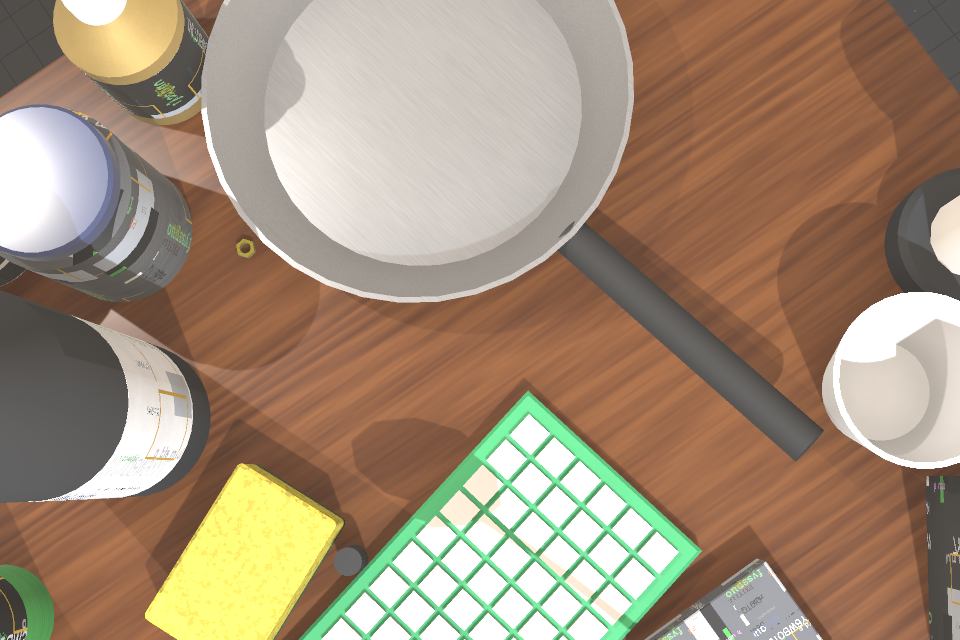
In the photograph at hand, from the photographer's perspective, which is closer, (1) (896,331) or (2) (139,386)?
(2) (139,386)

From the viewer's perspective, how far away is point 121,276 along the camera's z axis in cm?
69.3

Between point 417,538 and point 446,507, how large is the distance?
24 mm

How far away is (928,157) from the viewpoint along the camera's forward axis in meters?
0.753

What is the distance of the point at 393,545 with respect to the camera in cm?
72.4

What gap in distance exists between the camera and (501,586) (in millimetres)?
717

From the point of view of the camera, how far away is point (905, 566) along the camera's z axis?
28.60 inches

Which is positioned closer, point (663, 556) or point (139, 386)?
point (139, 386)

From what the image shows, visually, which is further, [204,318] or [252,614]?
[204,318]

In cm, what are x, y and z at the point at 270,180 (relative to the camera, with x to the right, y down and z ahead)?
(-12.1, -8.0, 75.5)

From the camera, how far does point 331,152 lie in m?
0.763

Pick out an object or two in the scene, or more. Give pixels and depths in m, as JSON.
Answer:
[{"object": "cup", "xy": [900, 380], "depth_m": 0.735}, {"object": "sponge", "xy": [246, 561], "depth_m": 0.701}]

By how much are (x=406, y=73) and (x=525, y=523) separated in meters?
0.269

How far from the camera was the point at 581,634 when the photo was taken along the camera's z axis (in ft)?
2.336

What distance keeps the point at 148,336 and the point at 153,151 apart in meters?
0.110

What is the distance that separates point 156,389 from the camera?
64.6 centimetres

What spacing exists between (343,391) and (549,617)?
172 millimetres

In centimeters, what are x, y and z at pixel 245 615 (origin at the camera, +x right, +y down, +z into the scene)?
(-12.5, 15.7, 69.7)
